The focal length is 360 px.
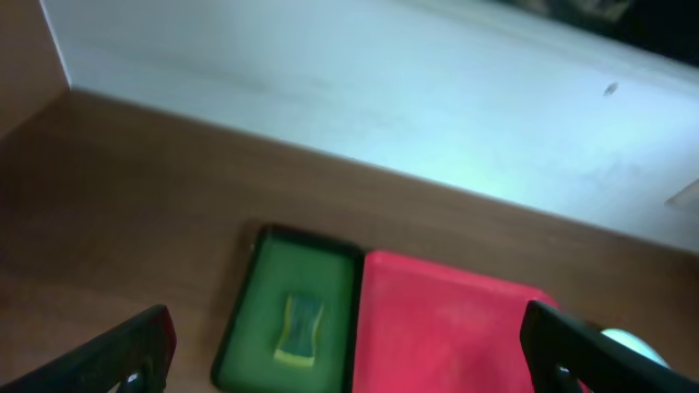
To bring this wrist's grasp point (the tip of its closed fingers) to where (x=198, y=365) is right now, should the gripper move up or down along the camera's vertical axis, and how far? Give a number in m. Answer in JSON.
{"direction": "down", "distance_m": 0.194}

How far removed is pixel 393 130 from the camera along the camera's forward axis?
0.758 meters

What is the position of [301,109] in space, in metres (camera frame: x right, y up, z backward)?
(-0.102, 0.183, -0.740)

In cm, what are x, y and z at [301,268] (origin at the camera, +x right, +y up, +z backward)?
(-8.4, -12.2, -61.1)

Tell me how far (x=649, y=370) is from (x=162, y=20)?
770mm

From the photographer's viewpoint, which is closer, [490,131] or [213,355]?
[213,355]

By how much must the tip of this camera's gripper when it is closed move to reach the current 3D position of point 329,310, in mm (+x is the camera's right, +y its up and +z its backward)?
(-34, -150, -478)

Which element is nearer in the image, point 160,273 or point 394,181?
point 160,273

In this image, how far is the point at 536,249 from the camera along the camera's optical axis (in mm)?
804

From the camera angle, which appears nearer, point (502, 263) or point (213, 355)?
point (213, 355)

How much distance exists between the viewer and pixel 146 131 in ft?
2.371

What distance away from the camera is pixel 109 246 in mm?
549

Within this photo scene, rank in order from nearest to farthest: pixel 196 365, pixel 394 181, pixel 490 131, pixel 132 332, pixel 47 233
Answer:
1. pixel 132 332
2. pixel 196 365
3. pixel 47 233
4. pixel 490 131
5. pixel 394 181

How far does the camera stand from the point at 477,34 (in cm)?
59.5

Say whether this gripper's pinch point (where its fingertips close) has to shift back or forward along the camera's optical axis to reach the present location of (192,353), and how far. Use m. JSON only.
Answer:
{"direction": "forward", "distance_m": 0.389}

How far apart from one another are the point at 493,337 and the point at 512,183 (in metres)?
0.378

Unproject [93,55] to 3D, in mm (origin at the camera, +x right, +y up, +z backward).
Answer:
(-508, 281, -692)

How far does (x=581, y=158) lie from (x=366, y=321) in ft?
1.925

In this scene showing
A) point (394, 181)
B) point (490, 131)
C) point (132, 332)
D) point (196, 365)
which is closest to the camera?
point (132, 332)

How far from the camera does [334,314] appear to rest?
572 mm

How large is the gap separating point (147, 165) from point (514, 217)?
811 mm

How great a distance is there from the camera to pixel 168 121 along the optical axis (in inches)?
29.85

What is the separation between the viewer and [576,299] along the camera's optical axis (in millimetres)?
736

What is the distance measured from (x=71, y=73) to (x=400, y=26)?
2.219 ft

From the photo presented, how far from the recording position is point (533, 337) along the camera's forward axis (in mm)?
89

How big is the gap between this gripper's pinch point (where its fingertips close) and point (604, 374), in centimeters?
5.7

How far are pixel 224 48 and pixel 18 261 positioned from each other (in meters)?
0.465
